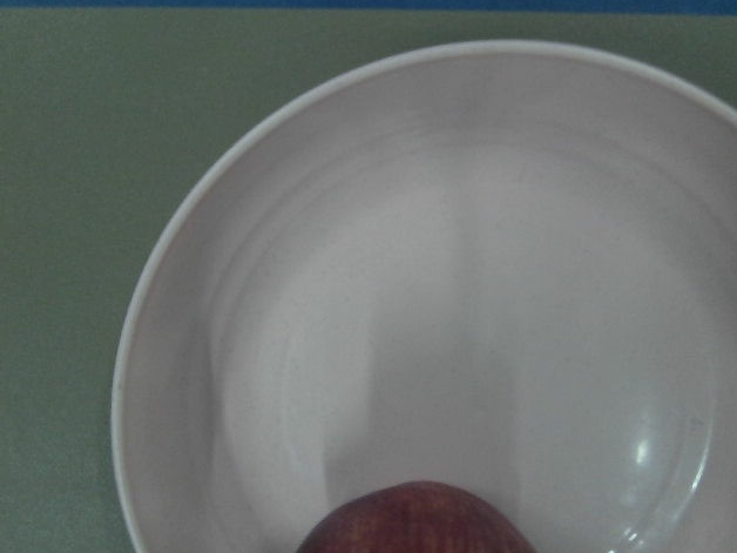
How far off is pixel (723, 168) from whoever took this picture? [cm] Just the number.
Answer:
13.7
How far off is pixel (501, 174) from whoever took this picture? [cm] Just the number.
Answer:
15.4
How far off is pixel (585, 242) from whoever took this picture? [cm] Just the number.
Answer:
15.5
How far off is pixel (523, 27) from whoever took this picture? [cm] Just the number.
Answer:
15.7
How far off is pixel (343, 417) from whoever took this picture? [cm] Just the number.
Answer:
16.3
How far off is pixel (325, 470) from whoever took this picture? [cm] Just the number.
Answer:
16.5
